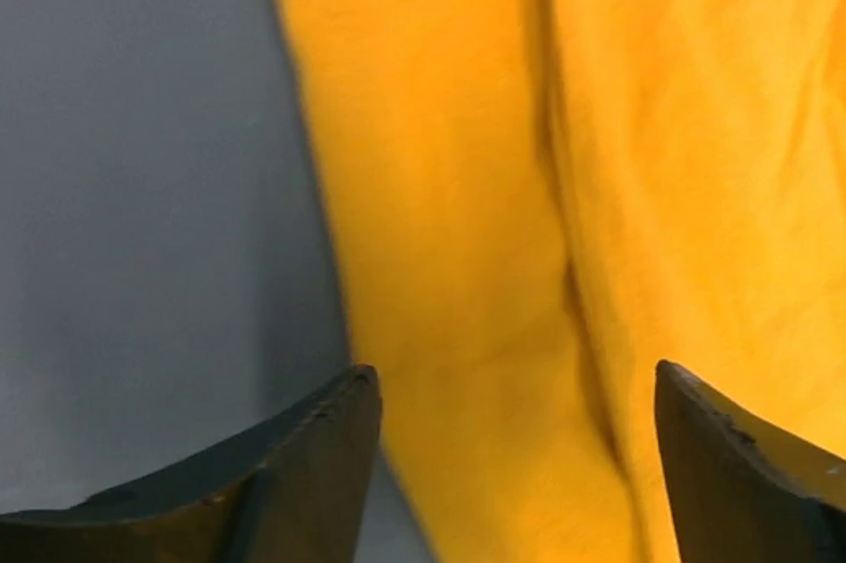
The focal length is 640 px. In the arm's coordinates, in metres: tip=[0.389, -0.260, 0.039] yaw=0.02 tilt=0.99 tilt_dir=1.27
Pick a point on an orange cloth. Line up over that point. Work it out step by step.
Orange cloth: pixel (583, 113)
Spot straight below the gripper: (489, 376)
Error right in the picture ~ 0.024 m
Error up in the picture ~ 0.070 m
Picture right, in the arm's axes = (cos(yaw), sin(yaw)) = (cos(0.02), sin(0.02)) = (1.000, 0.020)
Picture up, in the arm's axes = (-sin(yaw), cos(yaw)) = (-0.020, 1.000)
Move = error right * picture right + error up * picture up = 0.024 * (1.000, 0.020) + 0.070 * (-0.020, 1.000) = (0.023, 0.070) m
New position = tip + move = (0.389, -0.260) + (0.023, 0.070) = (0.412, -0.190) m
Length of the move = sqrt(0.023**2 + 0.070**2) = 0.074 m
Lined up before the move (within 0.02 m)? 0.074 >= 0.02, so no
